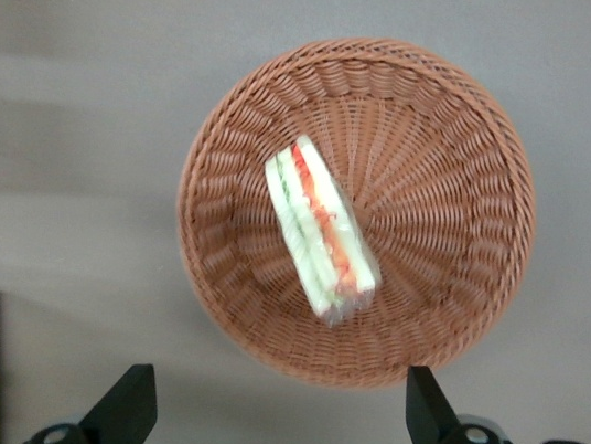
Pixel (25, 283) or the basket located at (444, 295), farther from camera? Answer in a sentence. Between pixel (25, 283) and the basket located at (444, 295), the object deeper in the scene is pixel (25, 283).
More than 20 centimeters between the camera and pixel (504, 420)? Yes
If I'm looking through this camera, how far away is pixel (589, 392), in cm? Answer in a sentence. Pixel (589, 392) lies at roughly 41.3 centimeters from the camera.
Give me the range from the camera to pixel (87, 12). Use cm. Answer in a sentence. Pixel (87, 12) is at a depth of 39.5 centimeters.
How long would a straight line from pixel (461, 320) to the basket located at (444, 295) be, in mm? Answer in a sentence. The Euclidean distance from pixel (461, 320) to the basket located at (444, 295) measures 31 millimeters.
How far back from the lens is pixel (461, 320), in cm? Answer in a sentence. The depth of pixel (461, 320) is 36.6 centimeters.
